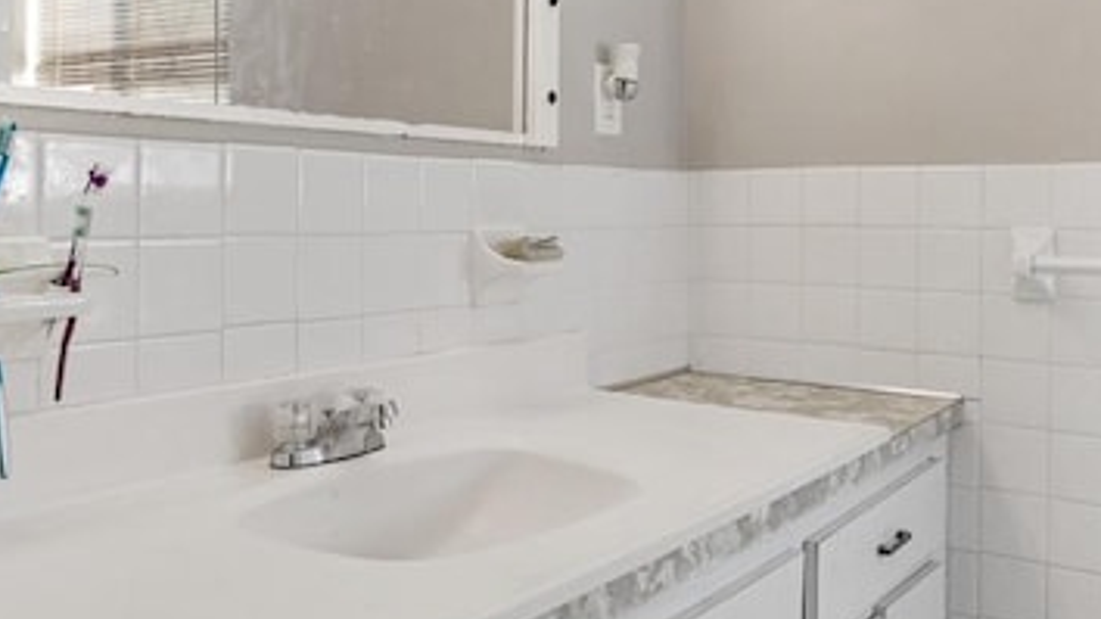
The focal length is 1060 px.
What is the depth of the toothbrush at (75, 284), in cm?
112.7
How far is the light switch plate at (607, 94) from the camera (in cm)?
202.0
